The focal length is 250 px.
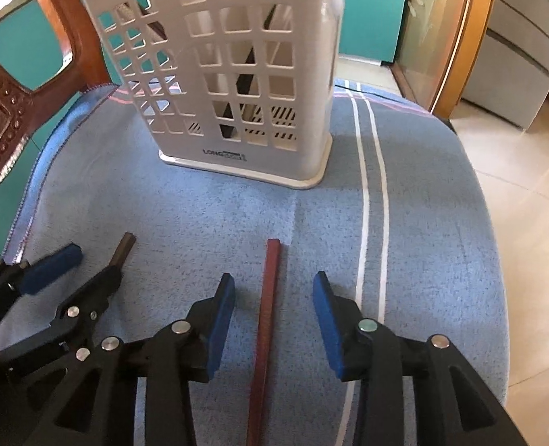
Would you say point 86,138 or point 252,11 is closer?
point 252,11

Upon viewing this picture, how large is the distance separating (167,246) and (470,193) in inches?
8.50

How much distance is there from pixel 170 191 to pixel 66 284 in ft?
0.364

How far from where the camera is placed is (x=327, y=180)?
16.8 cm

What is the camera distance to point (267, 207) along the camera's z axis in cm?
16.0

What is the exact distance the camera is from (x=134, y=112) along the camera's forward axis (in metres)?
0.213

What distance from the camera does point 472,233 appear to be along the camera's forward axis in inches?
4.98

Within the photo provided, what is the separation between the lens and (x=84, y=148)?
0.188 metres

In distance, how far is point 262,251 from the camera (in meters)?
0.145

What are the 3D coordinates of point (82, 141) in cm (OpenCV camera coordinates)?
(-20.0, -8.3, 19.1)

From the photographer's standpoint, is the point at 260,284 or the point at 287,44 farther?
the point at 260,284

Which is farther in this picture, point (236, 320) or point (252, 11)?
point (236, 320)

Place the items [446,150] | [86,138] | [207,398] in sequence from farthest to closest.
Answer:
[86,138], [446,150], [207,398]

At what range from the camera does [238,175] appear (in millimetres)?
176

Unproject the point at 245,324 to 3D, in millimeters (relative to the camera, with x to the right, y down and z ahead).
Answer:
(-15, 53, 123)

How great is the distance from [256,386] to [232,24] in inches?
6.79

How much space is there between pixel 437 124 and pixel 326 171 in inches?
5.23

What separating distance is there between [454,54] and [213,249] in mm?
899

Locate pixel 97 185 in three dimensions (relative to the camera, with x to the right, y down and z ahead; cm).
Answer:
(-15.4, -3.1, 17.4)

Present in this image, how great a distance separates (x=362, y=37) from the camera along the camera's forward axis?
1.003 metres

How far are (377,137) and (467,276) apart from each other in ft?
0.418

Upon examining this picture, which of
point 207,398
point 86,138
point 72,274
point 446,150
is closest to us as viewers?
point 207,398

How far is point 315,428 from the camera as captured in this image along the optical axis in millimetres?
91
